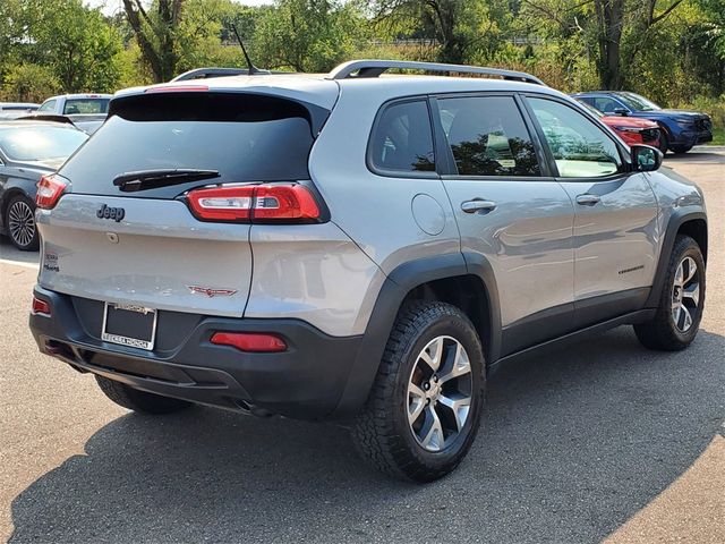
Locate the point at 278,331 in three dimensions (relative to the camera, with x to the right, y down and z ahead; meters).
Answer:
(-0.32, 0.22, 3.35)

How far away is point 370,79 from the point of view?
13.2 ft

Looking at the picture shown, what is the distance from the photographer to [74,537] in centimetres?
346

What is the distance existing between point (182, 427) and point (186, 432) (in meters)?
0.07

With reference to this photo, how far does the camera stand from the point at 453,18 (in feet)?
134

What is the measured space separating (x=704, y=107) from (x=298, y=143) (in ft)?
101

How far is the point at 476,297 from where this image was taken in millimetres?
4258

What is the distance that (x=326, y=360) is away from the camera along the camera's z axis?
346 cm

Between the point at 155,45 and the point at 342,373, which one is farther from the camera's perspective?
the point at 155,45

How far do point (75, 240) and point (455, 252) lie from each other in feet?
5.49

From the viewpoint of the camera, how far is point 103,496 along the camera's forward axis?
12.5 feet

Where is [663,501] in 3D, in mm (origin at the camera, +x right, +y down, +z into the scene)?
(1258, 960, 3715)

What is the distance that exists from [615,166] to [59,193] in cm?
318

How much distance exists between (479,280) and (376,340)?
788 millimetres

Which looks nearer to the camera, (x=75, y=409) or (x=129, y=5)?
(x=75, y=409)

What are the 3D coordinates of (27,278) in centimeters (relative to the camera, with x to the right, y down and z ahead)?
(-334, 6, 887)

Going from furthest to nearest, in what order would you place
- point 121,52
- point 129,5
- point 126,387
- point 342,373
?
point 121,52 → point 129,5 → point 126,387 → point 342,373

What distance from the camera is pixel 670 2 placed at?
3434 cm

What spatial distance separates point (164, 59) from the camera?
133 feet

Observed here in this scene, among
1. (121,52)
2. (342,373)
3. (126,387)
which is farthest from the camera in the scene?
(121,52)

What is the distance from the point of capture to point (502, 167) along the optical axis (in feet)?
14.7

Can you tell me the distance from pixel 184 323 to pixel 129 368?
15.1 inches
